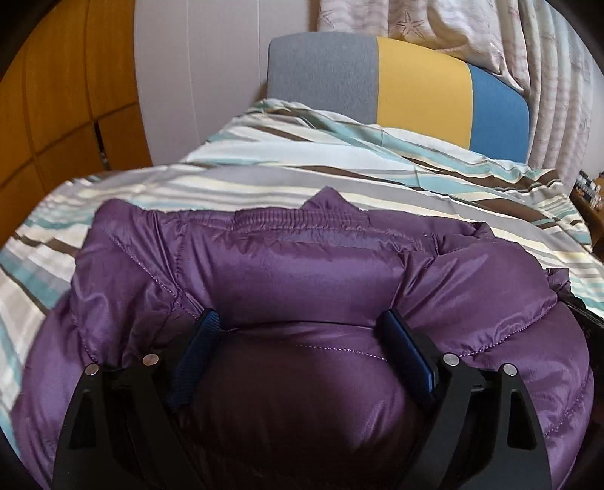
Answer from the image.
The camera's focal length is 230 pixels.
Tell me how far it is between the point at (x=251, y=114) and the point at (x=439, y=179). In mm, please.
Close to 524 millimetres.
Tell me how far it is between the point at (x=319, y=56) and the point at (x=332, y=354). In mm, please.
Close to 827 millimetres.
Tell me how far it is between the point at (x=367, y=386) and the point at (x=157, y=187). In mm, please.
Close to 303 millimetres.
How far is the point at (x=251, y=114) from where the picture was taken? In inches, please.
Its depth is about 22.6 inches.
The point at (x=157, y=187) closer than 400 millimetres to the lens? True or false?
True
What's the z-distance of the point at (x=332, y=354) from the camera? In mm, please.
About 88 millimetres from the camera.
